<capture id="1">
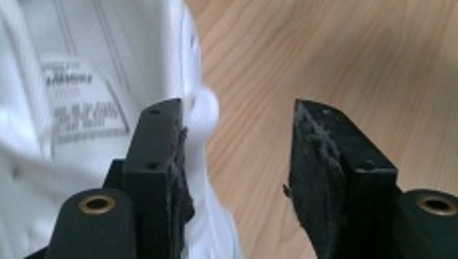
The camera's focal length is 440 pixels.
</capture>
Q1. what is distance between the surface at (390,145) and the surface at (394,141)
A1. ~0.5 cm

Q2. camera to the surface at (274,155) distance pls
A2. ~24.7 cm

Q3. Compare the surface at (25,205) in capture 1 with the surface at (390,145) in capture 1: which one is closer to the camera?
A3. the surface at (25,205) in capture 1

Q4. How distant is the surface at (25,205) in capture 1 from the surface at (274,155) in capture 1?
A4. ~14.1 cm

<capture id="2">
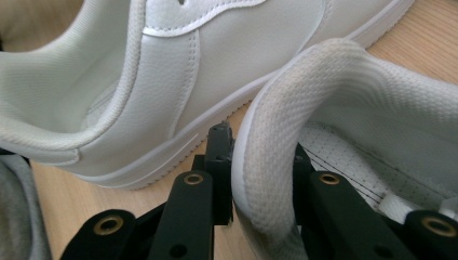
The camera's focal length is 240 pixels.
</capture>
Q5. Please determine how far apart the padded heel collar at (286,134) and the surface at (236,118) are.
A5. ~10.0 cm

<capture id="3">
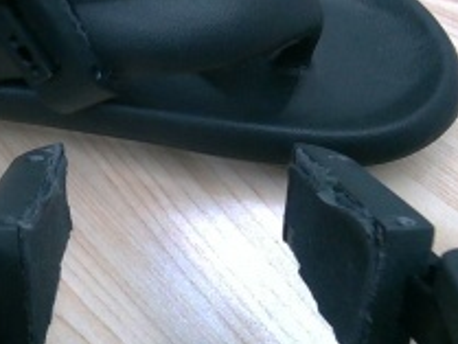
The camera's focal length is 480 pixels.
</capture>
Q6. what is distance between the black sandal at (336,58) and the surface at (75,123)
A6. ~10.4 cm

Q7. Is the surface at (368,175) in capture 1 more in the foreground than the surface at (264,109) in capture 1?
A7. yes

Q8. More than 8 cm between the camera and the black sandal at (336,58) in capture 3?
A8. yes

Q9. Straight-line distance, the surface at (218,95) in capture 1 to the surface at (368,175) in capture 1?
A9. ~17.8 cm

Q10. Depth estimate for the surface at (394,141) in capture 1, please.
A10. ~29.1 cm

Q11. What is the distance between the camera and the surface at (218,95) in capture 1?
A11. ~25.0 cm

